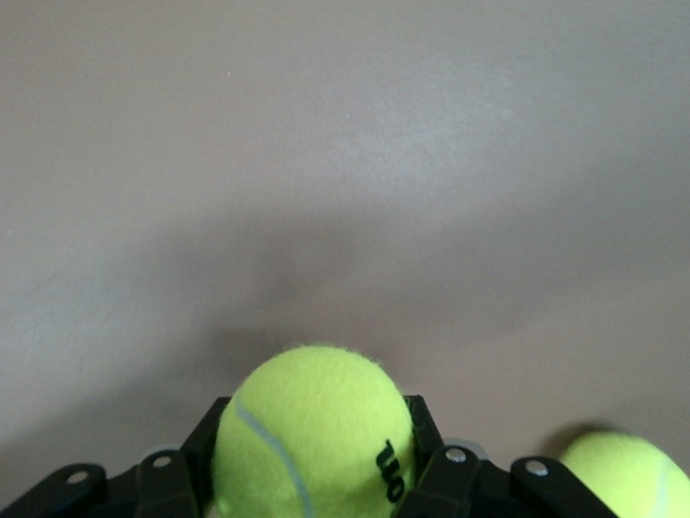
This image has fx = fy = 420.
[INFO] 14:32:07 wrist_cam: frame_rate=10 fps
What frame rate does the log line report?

10 fps

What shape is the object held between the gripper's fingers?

It is round, like a sphere.

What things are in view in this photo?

Two yellow-green tennis balls, a black gripper and a plain grey surface are in view.

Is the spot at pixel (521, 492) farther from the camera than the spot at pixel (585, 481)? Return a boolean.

false

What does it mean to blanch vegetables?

Boil them briefly, then cool them in ice water.

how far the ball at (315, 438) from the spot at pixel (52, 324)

approximately 8.6 in

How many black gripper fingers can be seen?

There are two black gripper fingers.

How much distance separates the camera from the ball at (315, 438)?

approximately 4.5 in

